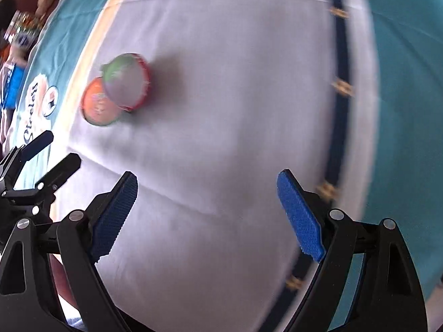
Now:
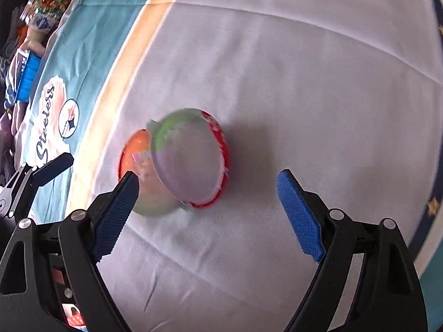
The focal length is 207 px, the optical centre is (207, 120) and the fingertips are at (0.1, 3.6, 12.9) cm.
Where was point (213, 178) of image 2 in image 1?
[139, 89]
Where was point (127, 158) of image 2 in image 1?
[88, 98]
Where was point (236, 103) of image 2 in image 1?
[156, 47]
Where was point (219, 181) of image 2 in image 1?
[143, 89]
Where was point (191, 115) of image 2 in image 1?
[126, 58]
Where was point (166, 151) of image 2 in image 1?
[112, 84]
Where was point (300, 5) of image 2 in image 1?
out of view
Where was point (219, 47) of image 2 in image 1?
[148, 21]
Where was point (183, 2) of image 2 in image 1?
[128, 1]
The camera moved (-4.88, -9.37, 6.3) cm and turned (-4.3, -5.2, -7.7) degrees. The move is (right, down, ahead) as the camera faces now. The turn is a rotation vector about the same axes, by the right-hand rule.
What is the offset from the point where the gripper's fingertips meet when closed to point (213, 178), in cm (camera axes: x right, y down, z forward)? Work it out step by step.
Match in image 1: (139, 89)
Lens distortion: small
Corrected for the turn = (139, 89) rotated by (4.3, 5.2, 7.7) degrees = (164, 66)
Disparity in y = 66 - 178 = -112 px
Pixels from centre = 66 - 120 = -54 px
Depth = (focal length * move down - pixels from centre * move ahead) / disparity = (207 * (-9.37) - (-54) * 6.3) / (-112) = (-1939.59 - (-340.2)) / (-112) = -1599.39 / (-112) = 14.3 cm
Right of the camera = (x - centre x) * depth / focal length = (213 - 207) * 14.3 / 207 = 0.4 cm
Down from the camera = (y - centre y) * depth / focal length = (178 - 120) * 14.3 / 207 = 4.0 cm
Offset = (right, down, depth) - fingertips = (0.4, 4.0, 14.3) - (0.1, 3.6, 12.9) = (0.3, 0.4, 1.4) cm
Would the fingertips close on that exact spot? maybe
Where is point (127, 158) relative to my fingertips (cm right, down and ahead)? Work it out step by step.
Match in image 1: (88, 98)
Lens distortion: too large to triangulate
Depth ~ 15.8 cm
Right of the camera ~ -6.5 cm
Down from the camera ~ 3.1 cm
Offset = (right, down, depth) - fingertips = (-6.5, 3.1, 15.8) - (0.1, 3.6, 12.9) = (-6.6, -0.5, 2.9) cm
Would the fingertips close on that exact spot? no
